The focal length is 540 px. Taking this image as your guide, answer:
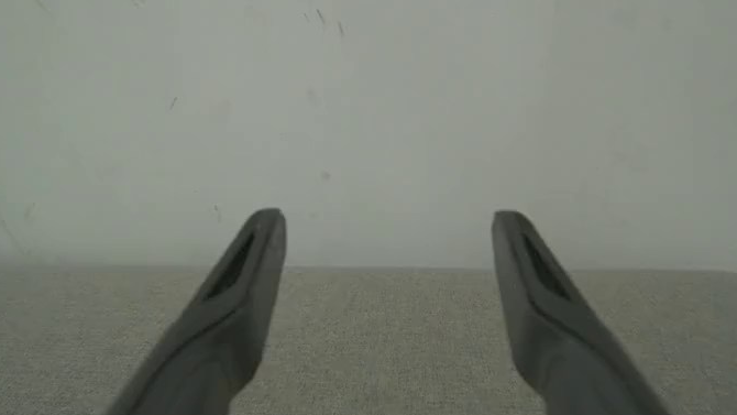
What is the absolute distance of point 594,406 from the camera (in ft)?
0.22

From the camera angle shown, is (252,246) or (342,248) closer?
(252,246)

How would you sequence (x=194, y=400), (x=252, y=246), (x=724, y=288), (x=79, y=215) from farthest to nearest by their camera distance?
1. (x=79, y=215)
2. (x=724, y=288)
3. (x=252, y=246)
4. (x=194, y=400)

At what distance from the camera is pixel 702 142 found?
1.706 feet

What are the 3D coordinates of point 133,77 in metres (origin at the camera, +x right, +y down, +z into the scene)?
(-0.239, -0.132, 0.553)

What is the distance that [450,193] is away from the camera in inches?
22.75

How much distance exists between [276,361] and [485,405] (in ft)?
0.44

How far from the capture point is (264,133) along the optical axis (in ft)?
1.86

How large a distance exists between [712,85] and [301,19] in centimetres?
39.5

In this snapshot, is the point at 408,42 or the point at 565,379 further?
the point at 408,42

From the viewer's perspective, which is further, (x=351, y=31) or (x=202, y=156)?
(x=202, y=156)

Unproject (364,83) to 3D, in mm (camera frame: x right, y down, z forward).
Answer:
(-4, -123, 530)

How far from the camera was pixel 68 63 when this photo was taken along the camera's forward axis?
553mm

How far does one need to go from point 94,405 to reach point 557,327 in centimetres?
32.4

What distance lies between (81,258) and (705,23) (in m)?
0.72

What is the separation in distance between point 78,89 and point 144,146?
0.09m

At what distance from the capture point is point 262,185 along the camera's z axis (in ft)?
1.96

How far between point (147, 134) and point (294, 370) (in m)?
0.35

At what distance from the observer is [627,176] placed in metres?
0.55

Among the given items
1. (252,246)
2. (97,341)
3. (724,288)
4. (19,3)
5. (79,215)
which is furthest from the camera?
(79,215)

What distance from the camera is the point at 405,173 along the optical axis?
573 millimetres

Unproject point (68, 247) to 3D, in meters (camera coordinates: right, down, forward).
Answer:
(-0.358, 0.047, 0.668)

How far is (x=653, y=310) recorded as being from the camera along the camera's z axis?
16.25 inches
